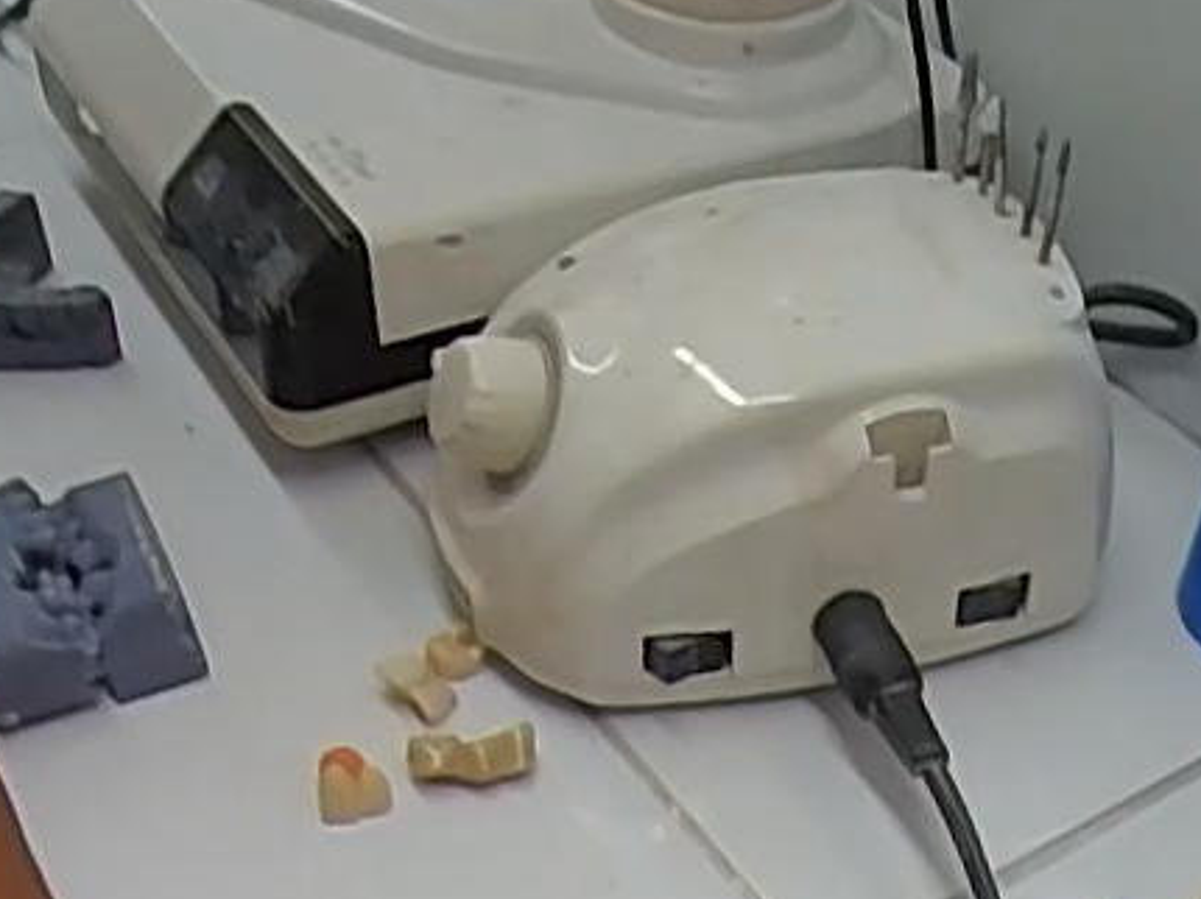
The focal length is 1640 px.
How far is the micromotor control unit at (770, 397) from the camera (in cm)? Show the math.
Edges: (429, 430), (1110, 430)
Actual size ≈ 15.2 cm
Size in the image = 1110 − 429 = 681 px
Depth = focal length × actual size / size in the image = 1640 × 15.2 / 681 = 36.6 cm
